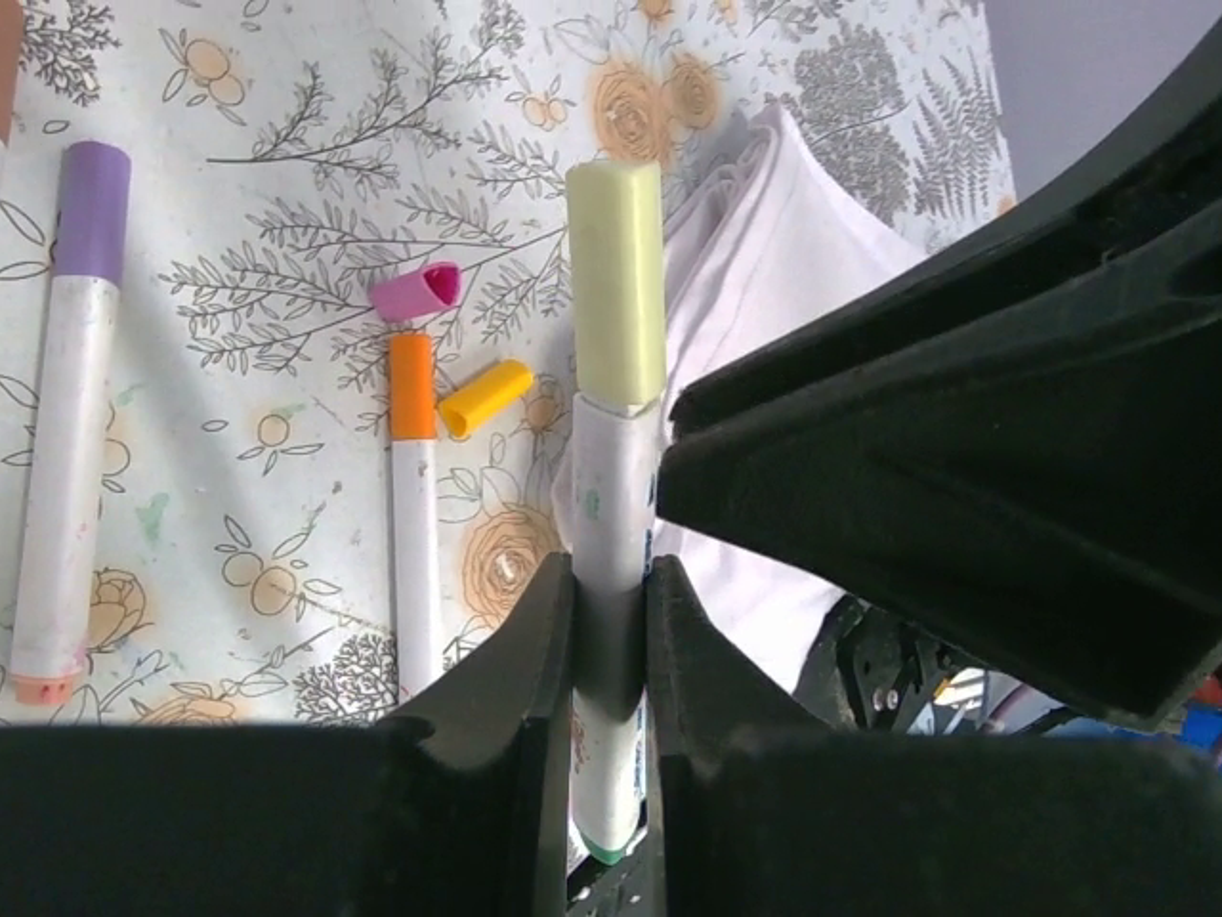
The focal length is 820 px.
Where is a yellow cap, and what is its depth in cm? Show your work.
Pixel: (468, 409)
Endpoints: (446, 423), (528, 368)
Size in the image = sqrt((528 - 446)**2 + (423 - 368)**2) = 99 px
True size ~ 3.2 cm
Depth = focal length * true size / size in the image = 820 * 3.2 / 99 = 26.5 cm
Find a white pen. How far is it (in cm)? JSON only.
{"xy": [613, 191], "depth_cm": 10.0}
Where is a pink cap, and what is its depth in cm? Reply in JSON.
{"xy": [417, 295], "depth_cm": 21.8}
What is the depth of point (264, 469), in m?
0.213
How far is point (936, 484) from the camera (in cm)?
11.8
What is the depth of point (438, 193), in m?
0.250
